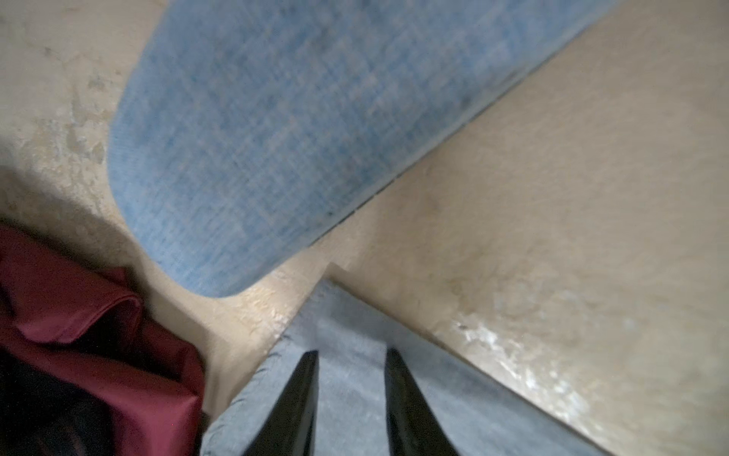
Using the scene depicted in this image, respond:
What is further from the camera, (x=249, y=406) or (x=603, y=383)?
(x=249, y=406)

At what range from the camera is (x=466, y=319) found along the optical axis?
82 mm

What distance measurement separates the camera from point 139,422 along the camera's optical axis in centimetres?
10.7

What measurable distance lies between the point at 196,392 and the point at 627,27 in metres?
0.18

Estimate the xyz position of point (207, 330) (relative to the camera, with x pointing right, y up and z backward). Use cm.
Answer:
(-6.5, -4.7, -11.7)

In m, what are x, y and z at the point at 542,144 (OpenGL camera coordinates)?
(0.050, 0.018, -0.066)

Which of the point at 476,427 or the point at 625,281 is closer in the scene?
the point at 625,281

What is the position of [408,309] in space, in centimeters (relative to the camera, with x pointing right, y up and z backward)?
(2.0, -2.9, -8.7)

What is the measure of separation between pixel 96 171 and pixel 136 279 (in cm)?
4.9

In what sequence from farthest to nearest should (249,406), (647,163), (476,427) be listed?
(249,406) > (476,427) > (647,163)

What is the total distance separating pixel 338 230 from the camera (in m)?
0.09

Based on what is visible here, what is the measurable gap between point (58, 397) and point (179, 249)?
99 millimetres

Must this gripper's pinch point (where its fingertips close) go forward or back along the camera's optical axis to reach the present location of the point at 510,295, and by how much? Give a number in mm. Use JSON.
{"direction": "back", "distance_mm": 17}

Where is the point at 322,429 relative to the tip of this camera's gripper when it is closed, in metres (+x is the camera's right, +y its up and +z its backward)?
(-0.010, -0.029, -0.010)

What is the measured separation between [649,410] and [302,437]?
0.10m

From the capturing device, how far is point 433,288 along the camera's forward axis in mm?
83

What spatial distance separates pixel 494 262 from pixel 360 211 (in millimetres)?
43

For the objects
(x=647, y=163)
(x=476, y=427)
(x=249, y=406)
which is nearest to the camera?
(x=647, y=163)

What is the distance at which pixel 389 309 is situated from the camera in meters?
0.09

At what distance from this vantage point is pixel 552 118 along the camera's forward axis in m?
0.07

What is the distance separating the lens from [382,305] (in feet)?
0.29

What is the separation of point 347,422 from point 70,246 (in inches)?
6.31

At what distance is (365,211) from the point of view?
0.275ft

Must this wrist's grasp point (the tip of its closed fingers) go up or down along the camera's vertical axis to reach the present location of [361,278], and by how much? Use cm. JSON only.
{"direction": "up", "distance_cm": 3.2}

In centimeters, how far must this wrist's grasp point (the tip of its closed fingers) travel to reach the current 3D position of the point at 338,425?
2.7

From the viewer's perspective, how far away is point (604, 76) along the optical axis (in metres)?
0.06
